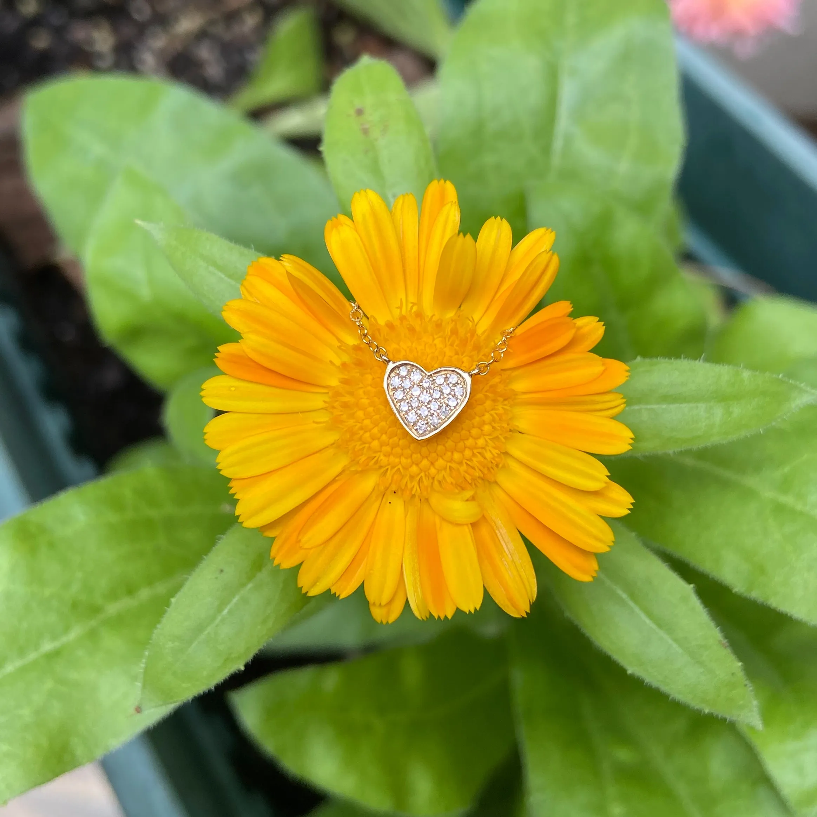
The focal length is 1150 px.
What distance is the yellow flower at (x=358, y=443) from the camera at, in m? ~0.167 m
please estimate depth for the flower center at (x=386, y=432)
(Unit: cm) ~16.7 cm
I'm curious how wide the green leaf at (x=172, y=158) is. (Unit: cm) ~3.7 cm
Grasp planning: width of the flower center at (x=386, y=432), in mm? ~24 mm
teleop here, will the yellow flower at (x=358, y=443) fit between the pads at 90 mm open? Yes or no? yes
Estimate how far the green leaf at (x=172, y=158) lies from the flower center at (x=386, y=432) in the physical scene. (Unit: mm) ~83 mm
